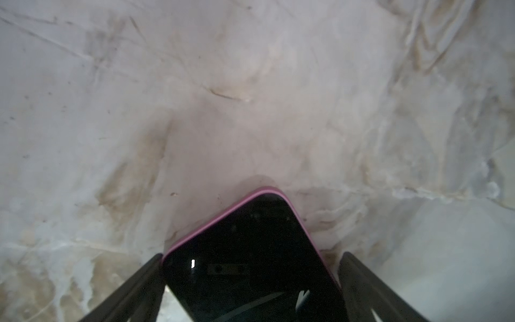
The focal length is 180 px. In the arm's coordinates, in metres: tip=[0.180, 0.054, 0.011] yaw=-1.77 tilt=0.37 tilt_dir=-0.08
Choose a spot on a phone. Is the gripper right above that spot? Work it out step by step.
Phone: at (245, 270)
Where the gripper would land: (252, 262)
Offset right in the image ≈ -0.003 m
Offset up in the image ≈ -0.001 m
Image right, in the arm's axes = (cos(yaw), sin(yaw)) = (cos(-1.77), sin(-1.77)) = (-0.198, -0.980)
Image up, in the arm's axes = (-sin(yaw), cos(yaw)) = (0.980, -0.198)
Move = offset right × image right + offset up × image up = -0.003 × (-0.198, -0.980) + (-0.001) × (0.980, -0.198) = (0.000, 0.003) m
Goal = tip + move = (0.180, 0.054) + (0.000, 0.003) = (0.180, 0.057) m
Distance to move = √(0.000² + 0.003²) = 0.003 m
Lined up (within 0.02 m)? 0.003 < 0.02, so yes
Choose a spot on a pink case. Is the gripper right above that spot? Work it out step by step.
Pink case: at (263, 190)
Where the gripper would land: (252, 262)
Offset right in the image ≈ 0.006 m
Offset up in the image ≈ 0.036 m
Image right, in the arm's axes = (cos(yaw), sin(yaw)) = (cos(-1.77), sin(-1.77)) = (-0.198, -0.980)
Image up, in the arm's axes = (-sin(yaw), cos(yaw)) = (0.980, -0.198)
Move = offset right × image right + offset up × image up = 0.006 × (-0.198, -0.980) + 0.036 × (0.980, -0.198) = (0.034, -0.013) m
Goal = tip + move = (0.180, 0.054) + (0.034, -0.013) = (0.214, 0.041) m
Distance to move = √(0.034² + (-0.013)²) = 0.036 m
Lined up (within 0.02 m)? 0.036 ≥ 0.02, so no
